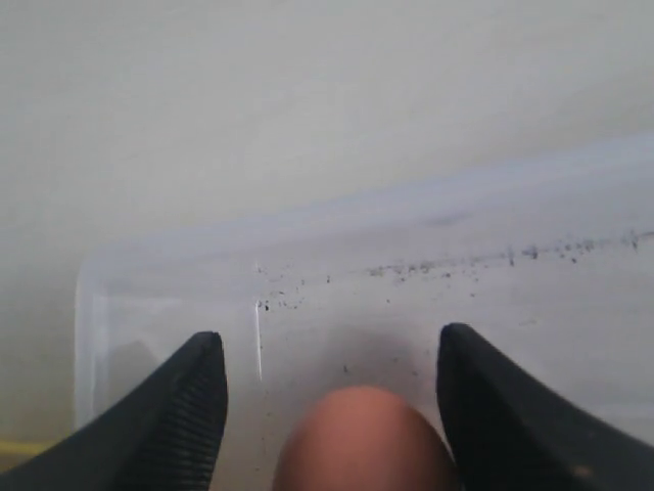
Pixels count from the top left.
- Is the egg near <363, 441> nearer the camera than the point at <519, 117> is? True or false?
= true
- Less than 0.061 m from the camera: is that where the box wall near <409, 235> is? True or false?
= false
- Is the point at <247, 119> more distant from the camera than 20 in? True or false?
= false
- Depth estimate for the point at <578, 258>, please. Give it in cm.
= 12.4
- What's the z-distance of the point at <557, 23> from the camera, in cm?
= 13.5
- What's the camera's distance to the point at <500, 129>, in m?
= 0.138
